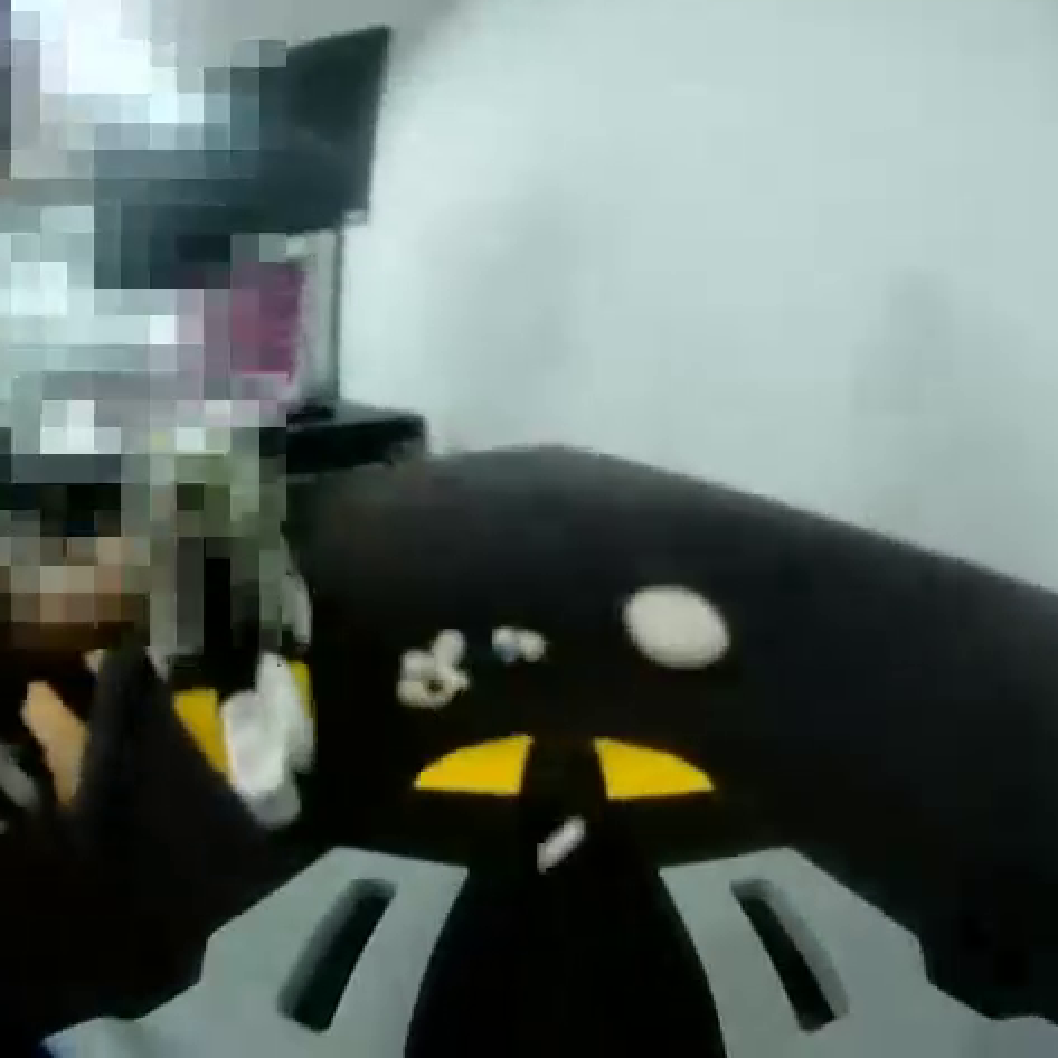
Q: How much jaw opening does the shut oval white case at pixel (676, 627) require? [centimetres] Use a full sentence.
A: The real-world width of the shut oval white case at pixel (676, 627) is close to 5.6 centimetres.
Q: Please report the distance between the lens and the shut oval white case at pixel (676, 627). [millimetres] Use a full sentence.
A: The camera is separated from the shut oval white case at pixel (676, 627) by 241 millimetres.
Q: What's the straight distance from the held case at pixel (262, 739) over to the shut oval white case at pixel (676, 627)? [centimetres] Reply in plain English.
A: Straight-line distance, the held case at pixel (262, 739) to the shut oval white case at pixel (676, 627): 20.1 centimetres.
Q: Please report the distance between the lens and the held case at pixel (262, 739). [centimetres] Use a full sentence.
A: Looking through the camera, the held case at pixel (262, 739) is about 13.5 centimetres away.
